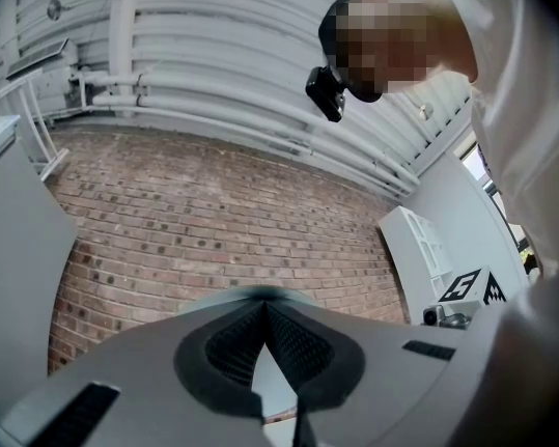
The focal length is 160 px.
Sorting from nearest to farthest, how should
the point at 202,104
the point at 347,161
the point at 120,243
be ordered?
the point at 120,243 → the point at 202,104 → the point at 347,161

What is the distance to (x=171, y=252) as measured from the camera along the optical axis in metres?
0.601

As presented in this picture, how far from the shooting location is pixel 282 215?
1013mm

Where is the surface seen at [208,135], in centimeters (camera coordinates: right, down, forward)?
(-59.5, -76.9, 115.8)

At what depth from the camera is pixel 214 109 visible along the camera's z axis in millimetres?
940

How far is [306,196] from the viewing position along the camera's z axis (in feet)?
4.066

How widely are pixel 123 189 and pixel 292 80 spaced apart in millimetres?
1595

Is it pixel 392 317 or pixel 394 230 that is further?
pixel 394 230

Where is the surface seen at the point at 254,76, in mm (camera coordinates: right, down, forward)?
(-184, -1307, 1063)

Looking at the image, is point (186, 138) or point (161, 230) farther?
point (186, 138)

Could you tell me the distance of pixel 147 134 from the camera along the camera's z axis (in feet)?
2.934

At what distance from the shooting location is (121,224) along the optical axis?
53.7 centimetres

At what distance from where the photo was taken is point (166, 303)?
49.0cm

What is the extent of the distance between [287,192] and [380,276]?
0.984 meters

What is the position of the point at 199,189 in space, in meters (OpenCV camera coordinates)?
(-0.473, -0.206, 0.845)

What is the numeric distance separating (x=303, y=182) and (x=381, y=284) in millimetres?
1044

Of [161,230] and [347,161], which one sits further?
[347,161]

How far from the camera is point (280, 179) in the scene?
1.214 metres

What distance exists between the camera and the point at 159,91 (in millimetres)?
760

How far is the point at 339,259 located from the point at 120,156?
1.659 m

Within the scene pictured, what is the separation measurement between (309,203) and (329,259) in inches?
17.72

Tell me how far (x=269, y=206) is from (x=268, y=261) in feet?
1.221

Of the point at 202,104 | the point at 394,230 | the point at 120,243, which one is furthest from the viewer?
the point at 394,230
